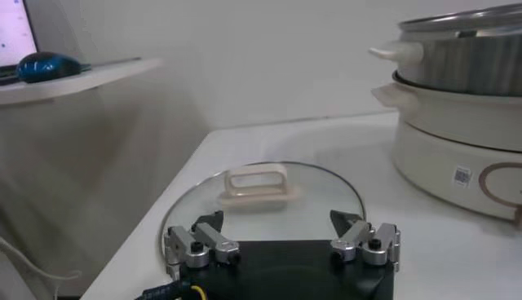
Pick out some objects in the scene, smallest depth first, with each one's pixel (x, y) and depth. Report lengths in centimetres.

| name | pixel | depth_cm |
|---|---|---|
| glass pot lid | [507, 15] | 23.4 |
| stainless steel steamer pot | [475, 52] | 25.7 |
| white electric cooking pot | [494, 122] | 26.5 |
| glass pot lid | [263, 200] | 36.0 |
| blue computer mouse | [37, 67] | 37.5 |

